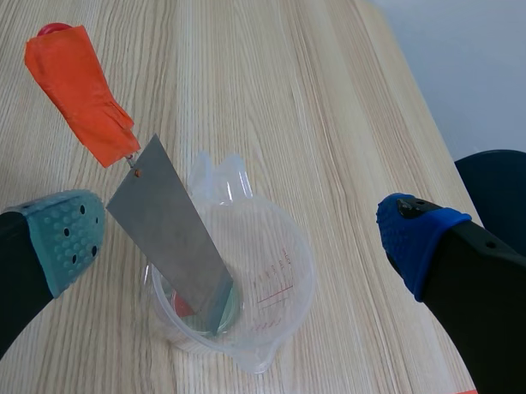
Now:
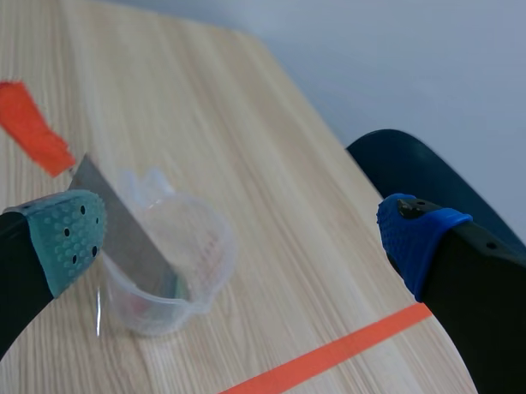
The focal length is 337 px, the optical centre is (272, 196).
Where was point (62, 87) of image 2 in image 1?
[157, 33]
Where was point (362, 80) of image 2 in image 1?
[492, 82]
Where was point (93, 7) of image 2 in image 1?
out of view
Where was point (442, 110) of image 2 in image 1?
out of view
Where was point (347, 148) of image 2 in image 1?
[456, 162]
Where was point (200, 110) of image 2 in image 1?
[298, 84]
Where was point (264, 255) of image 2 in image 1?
[335, 277]
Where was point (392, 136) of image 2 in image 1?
[521, 162]
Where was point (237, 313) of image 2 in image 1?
[290, 344]
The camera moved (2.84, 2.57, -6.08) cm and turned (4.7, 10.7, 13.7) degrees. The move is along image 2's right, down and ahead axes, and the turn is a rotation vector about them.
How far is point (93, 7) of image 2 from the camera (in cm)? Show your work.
In image 1: out of view, so can't triangulate
Depth by eye ≈ 56.4 cm
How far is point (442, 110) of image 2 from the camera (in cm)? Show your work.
In image 1: out of view, so can't triangulate
Depth by eye ≈ 81.2 cm
